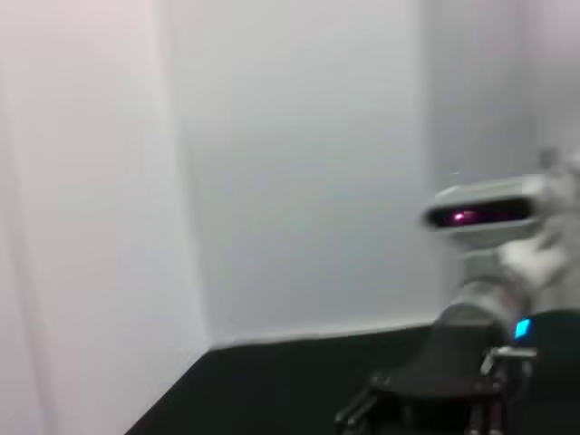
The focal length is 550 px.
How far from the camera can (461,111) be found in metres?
0.84

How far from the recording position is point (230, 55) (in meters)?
0.90

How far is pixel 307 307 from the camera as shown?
92.2 centimetres

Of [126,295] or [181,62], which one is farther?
[181,62]

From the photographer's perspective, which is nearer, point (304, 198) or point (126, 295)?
point (126, 295)

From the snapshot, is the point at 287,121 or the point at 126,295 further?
the point at 287,121

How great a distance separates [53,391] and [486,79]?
77.3cm

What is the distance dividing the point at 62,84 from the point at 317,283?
0.49 m

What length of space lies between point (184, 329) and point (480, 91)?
0.61 metres

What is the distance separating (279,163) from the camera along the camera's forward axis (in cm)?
90.2

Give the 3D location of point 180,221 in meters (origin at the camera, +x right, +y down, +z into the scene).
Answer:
(-0.168, 0.003, 0.897)

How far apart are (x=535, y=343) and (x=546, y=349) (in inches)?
0.90

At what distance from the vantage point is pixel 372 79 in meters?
0.86

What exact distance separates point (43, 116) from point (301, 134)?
1.321ft

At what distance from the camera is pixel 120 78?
78.3 centimetres

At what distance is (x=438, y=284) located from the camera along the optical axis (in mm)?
877

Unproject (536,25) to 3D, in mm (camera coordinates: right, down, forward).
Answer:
(398, -307, 882)

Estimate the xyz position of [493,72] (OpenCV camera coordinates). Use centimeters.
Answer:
(34.3, -24.1, 91.2)

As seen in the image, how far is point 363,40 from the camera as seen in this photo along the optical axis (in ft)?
2.80

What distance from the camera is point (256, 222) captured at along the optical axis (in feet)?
3.02

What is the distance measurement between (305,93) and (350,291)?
0.33 metres
